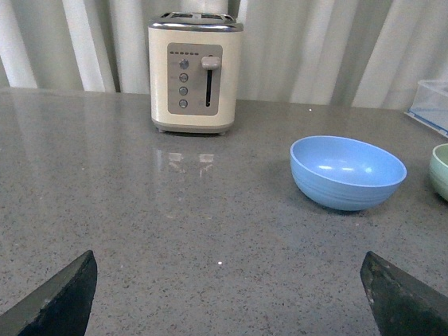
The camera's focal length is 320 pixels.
the blue bowl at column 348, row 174 lateral side vs the fingertips: right
the blue bowl offset from the jaw tips along pointing direction: 32.4 cm
